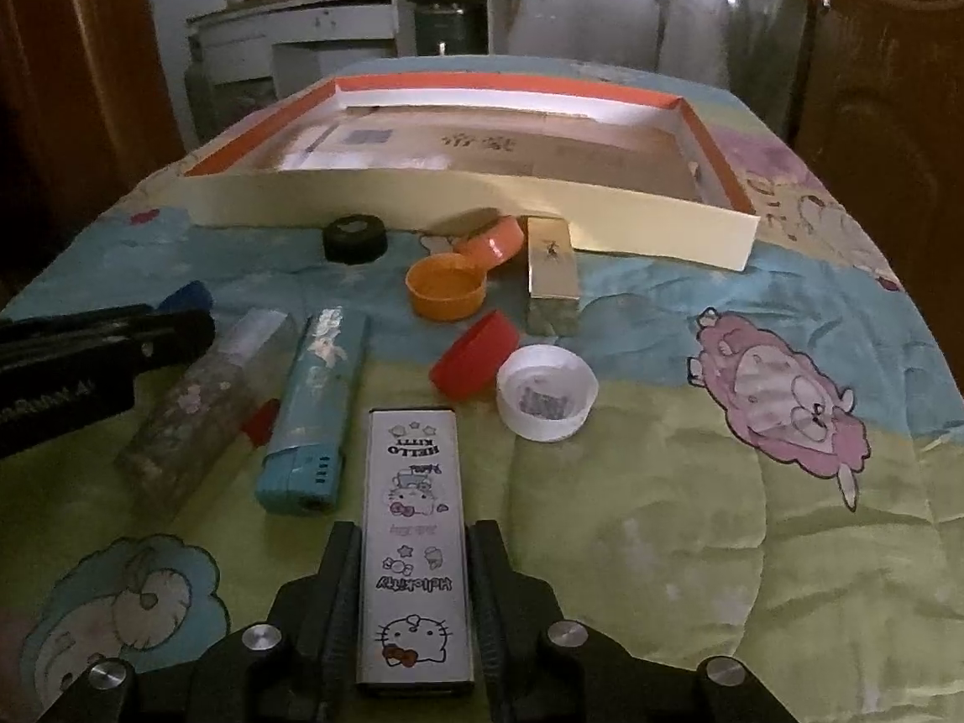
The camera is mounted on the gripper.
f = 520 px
> In the photo, compared with the red cap at <472, 360>, is the long white Hello Kitty case at <416, 614> down or up? Answer in JSON.
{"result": "down"}
> With the gripper camera view in mind, would the long white Hello Kitty case at <416, 614> be wider than 1 centimetre? Answer in JSON.
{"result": true}
> Image-space vertical direction needed to move the small gold box at <552, 265> onto the long white Hello Kitty case at <416, 614>: up or down? Answer in JSON.
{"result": "down"}
